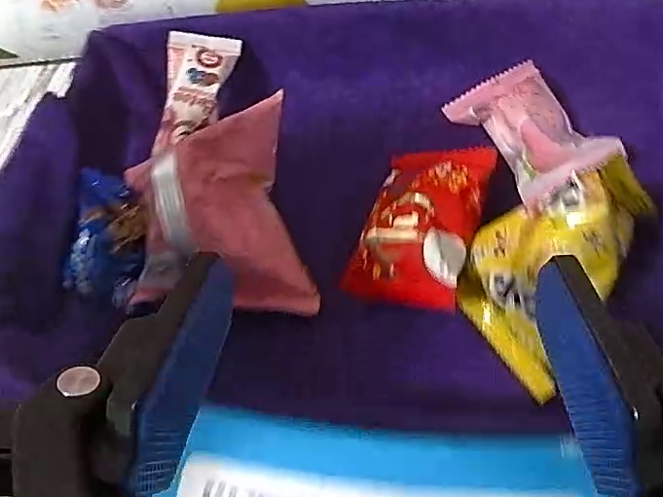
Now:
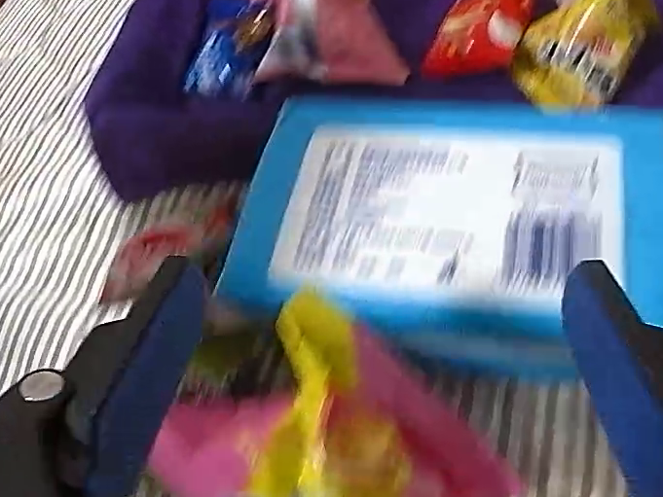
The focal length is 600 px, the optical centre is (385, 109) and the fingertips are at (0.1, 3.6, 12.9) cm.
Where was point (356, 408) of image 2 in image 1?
out of view
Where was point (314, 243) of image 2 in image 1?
out of view
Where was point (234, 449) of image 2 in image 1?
out of view
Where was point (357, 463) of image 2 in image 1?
out of view
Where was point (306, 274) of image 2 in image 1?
out of view
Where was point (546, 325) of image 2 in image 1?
out of view
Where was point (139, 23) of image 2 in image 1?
[5, 206]
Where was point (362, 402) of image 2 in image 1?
out of view
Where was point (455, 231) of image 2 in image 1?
out of view
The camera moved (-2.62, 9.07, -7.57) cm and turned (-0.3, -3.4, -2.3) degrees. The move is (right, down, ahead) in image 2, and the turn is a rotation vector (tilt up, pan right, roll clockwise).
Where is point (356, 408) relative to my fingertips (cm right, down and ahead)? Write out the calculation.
In image 1: out of view, so can't triangulate
Depth ≈ 14.9 cm
Right of the camera ≈ -0.8 cm
Down from the camera ≈ 8.2 cm
Offset = (right, down, depth) − fingertips = (-0.8, 8.2, 14.9) − (0.1, 3.6, 12.9) = (-0.9, 4.6, 2.0) cm
If I closed now, would that point be between the fingertips? no
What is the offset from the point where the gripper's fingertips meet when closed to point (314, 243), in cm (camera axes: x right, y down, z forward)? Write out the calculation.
In image 1: out of view, so can't triangulate
Depth ≈ 19.4 cm
Right of the camera = (x − centre x) × depth ÷ focal length = (314 − 385) × 19.4 ÷ 600 = -2.3 cm
Down from the camera = (y − centre y) × depth ÷ focal length = (243 − 109) × 19.4 ÷ 600 = 4.3 cm
Offset = (right, down, depth) − fingertips = (-2.3, 4.3, 19.4) − (0.1, 3.6, 12.9) = (-2.4, 0.7, 6.5) cm
If I closed now, would that point be between the fingertips? no
